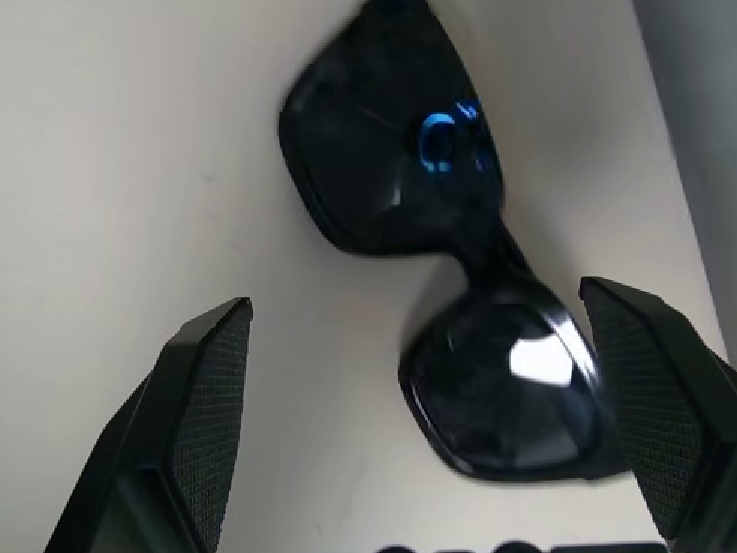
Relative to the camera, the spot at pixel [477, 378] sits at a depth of 17 cm.
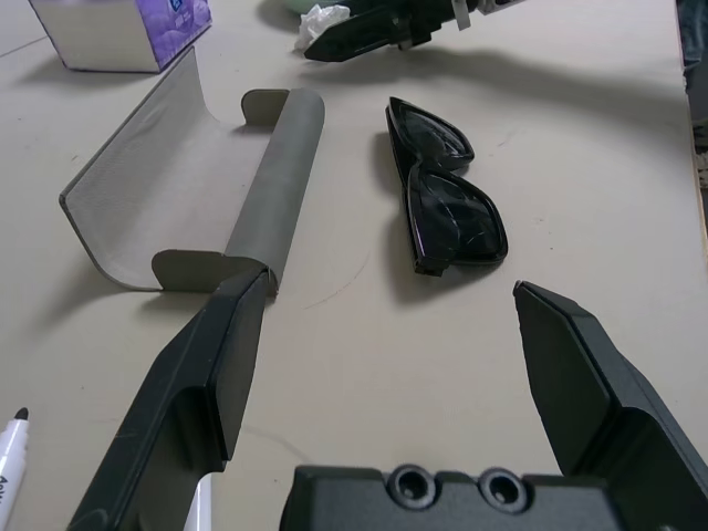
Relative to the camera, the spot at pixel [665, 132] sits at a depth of 29 cm.
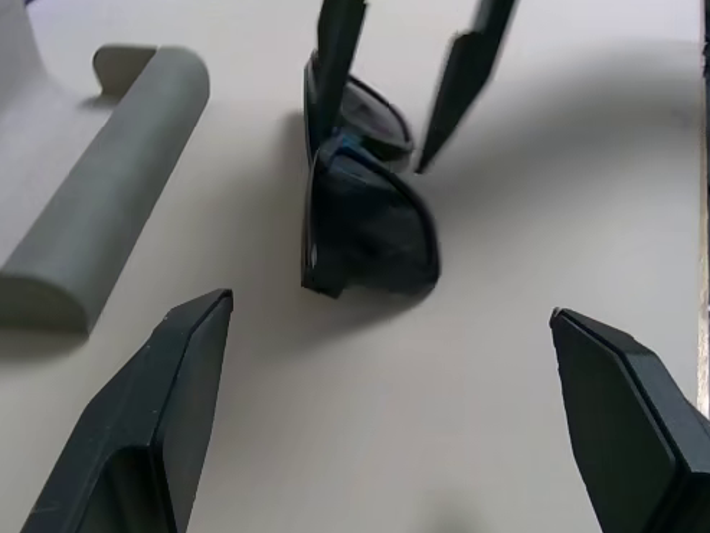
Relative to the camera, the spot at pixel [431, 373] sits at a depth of 18 cm.
